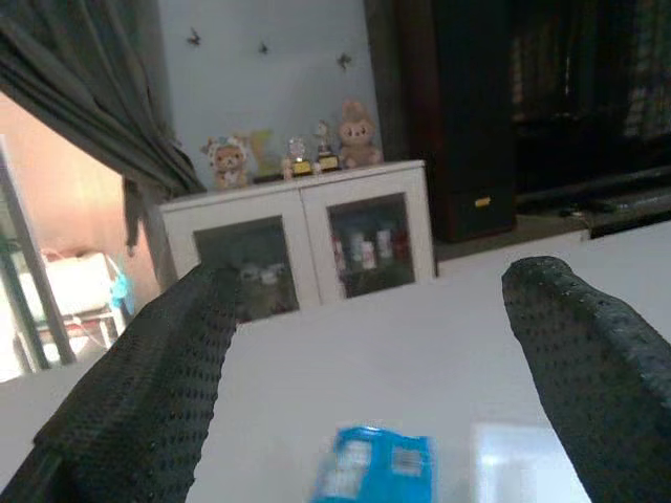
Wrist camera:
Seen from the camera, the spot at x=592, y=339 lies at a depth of 2.8 inches.
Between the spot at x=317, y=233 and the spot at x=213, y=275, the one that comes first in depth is the spot at x=213, y=275.
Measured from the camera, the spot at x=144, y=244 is 51.6 inches away.
